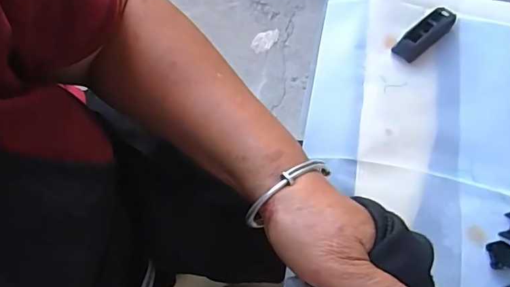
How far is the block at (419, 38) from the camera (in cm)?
40.7
